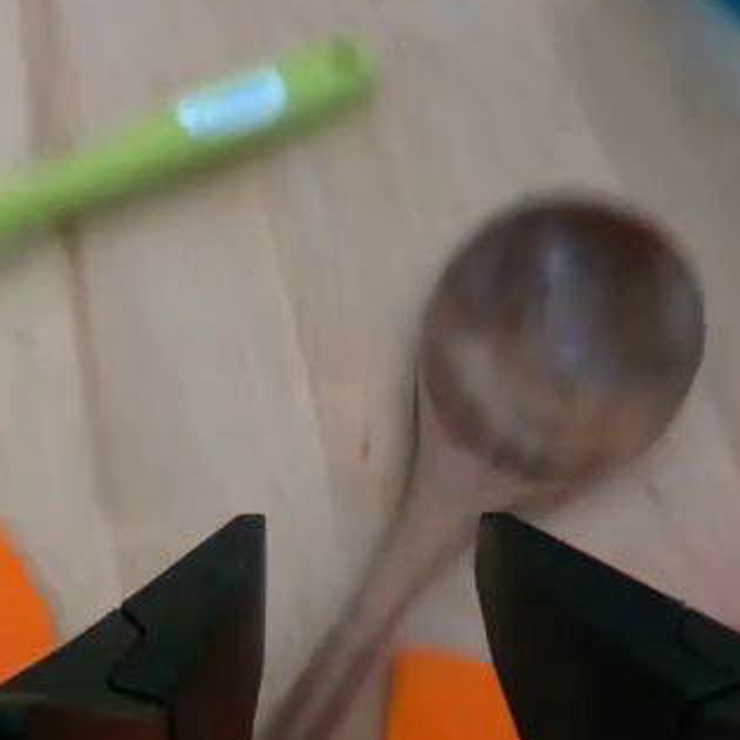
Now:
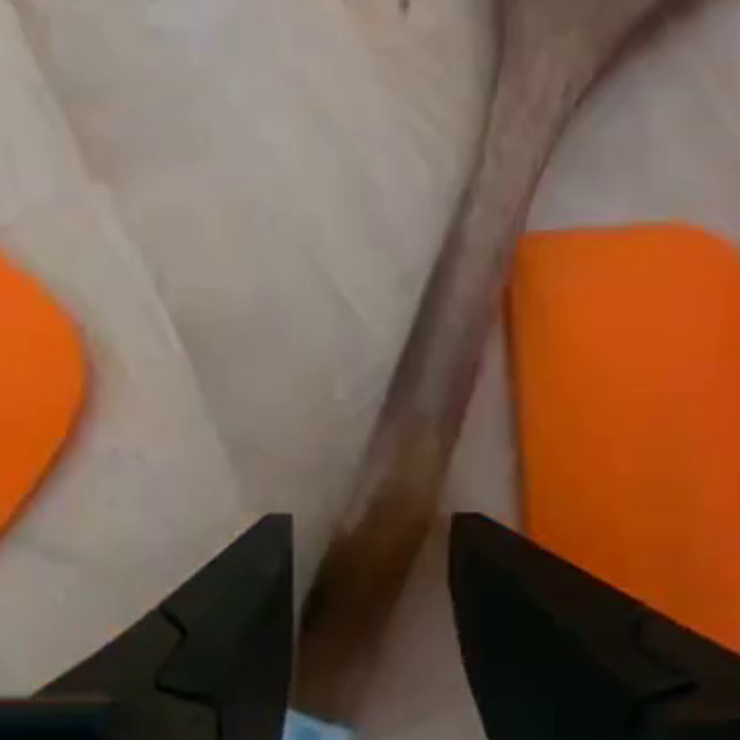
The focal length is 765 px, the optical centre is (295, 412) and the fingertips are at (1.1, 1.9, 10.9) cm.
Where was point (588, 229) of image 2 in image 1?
[452, 650]
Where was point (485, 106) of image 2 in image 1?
[385, 538]
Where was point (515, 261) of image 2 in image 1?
[399, 664]
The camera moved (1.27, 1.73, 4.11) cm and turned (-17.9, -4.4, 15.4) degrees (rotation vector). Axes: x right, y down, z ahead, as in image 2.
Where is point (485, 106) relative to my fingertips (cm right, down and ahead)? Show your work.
Same point in image 1: (385, 538)
Lens distortion: small
With the camera's turn undone = (385, 538) rotated by (17.9, 4.4, -15.4) degrees = (444, 263)
Shift in y = 263 − 106 = 157 px
Pixels from centre = 263 − 412 = -149 px
Depth = (focal length × move down − pixels from centre × move ahead) / shift = (765 × 1.73 − (-149) × 4.11) / 157 = (1323.45 − (-612.39)) / 157 = 1935.84 / 157 = 12.3 cm
Right of the camera = (x − centre x) × depth / focal length = (485 − 295) × 12.3 / 765 = 3.1 cm
Down from the camera = (y − centre y) × depth / focal length = (106 − 412) × 12.3 / 765 = -4.9 cm
From the fingertips = (right, down, depth) − fingertips = (3.1, -4.9, 12.3) − (1.1, 1.9, 10.9) = (2.0, -6.8, 1.4) cm
Between the fingers? no
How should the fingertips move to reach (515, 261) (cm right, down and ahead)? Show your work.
Same point in image 1: (399, 664)
Lens distortion: small
With the camera's turn undone = (399, 664) rotated by (17.9, 4.4, -15.4) degrees = (484, 378)
Shift in y = 378 − 261 = 117 px
Pixels from centre = 378 − 412 = -34 px
Depth = (focal length × move down − pixels from centre × move ahead) / shift = (765 × 1.73 − (-34) × 4.11) / 117 = (1323.45 − (-139.74)) / 117 = 1463.19 / 117 = 12.5 cm
Right of the camera = (x − centre x) × depth / focal length = (515 − 295) × 12.5 / 765 = 3.6 cm
Down from the camera = (y − centre y) × depth / focal length = (261 − 412) × 12.5 / 765 = -2.5 cm
From the fingertips = (right, down, depth) − fingertips = (3.6, -2.5, 12.5) − (1.1, 1.9, 10.9) = (2.5, -4.4, 1.6) cm
Between the fingers? no
